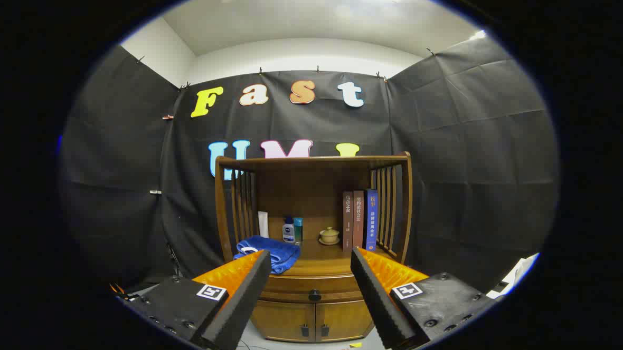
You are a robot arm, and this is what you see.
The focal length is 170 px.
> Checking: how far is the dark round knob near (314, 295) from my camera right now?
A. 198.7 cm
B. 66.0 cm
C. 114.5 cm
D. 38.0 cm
D
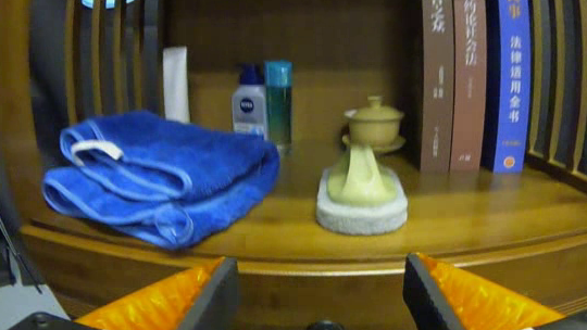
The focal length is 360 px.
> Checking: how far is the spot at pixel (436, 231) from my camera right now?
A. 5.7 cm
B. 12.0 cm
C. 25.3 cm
C
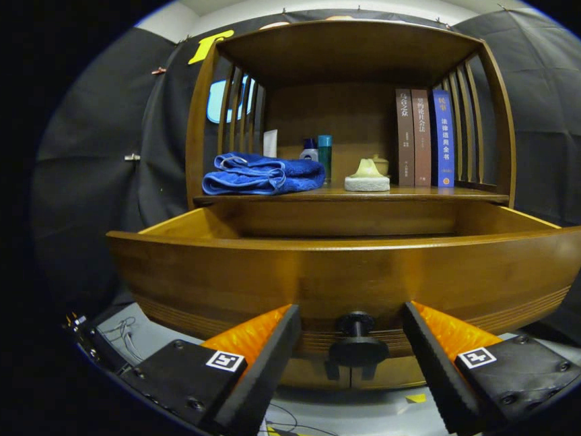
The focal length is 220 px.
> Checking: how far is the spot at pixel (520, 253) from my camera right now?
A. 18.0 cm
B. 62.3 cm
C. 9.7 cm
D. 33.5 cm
C
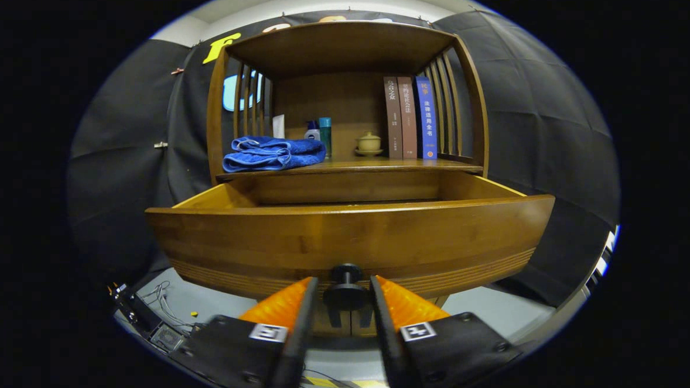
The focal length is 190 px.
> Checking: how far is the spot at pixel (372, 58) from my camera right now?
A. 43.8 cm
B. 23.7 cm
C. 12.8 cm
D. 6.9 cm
A
